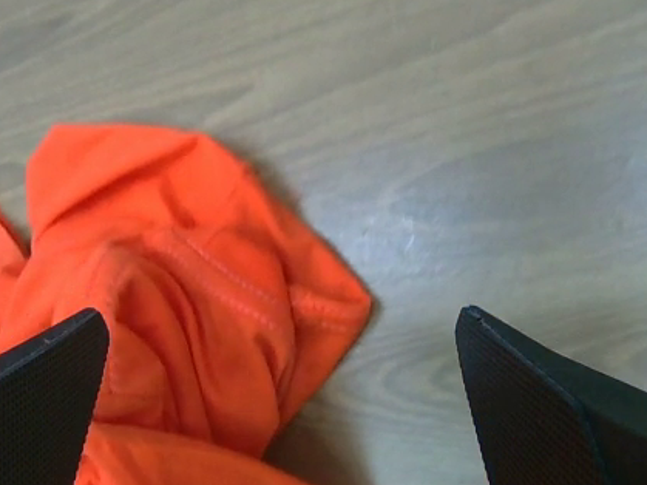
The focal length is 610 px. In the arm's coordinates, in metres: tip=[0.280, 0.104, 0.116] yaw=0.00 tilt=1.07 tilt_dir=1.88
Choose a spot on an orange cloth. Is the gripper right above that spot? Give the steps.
Orange cloth: pixel (230, 309)
Going straight down, the gripper lands at: (409, 319)
Offset right in the picture ≈ -0.056 m
Offset up in the picture ≈ 0.005 m
Picture right, in the arm's axes = (cos(yaw), sin(yaw)) = (cos(0.00), sin(0.00)) = (1.000, 0.000)
Picture up, in the arm's axes = (-sin(yaw), cos(yaw)) = (0.000, 1.000)
Move = offset right × picture right + offset up × picture up = -0.056 × (1.000, 0.000) + 0.005 × (0.000, 1.000) = (-0.056, 0.005) m
New position = tip + move = (0.280, 0.104) + (-0.056, 0.005) = (0.224, 0.109) m
Length of the move = √((-0.056)² + 0.005²) = 0.056 m
Lined up (within 0.02 m)? 0.056 ≥ 0.02, so no
